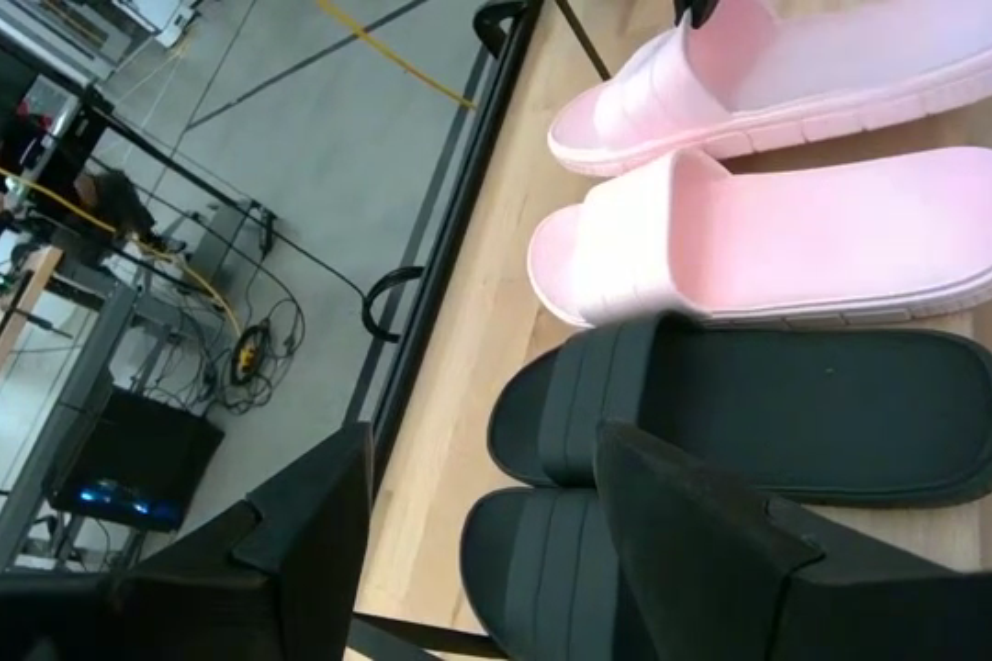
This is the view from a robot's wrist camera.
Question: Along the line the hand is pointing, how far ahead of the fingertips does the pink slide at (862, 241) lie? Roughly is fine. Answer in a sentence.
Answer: That'd be 181mm.

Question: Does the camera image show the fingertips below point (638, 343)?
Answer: Yes.

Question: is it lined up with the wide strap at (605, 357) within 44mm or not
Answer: no

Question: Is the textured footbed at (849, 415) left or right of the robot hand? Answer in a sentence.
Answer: That's right.

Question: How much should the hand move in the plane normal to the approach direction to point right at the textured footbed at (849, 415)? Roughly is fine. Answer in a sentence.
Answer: Move 172mm right and 63mm down.

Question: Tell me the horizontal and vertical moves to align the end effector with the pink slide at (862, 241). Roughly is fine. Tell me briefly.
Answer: 196mm right and 3mm up, then it's aligned.

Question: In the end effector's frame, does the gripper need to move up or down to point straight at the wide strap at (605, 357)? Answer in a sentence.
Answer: Move down.

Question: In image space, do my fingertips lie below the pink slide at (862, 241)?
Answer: Yes.

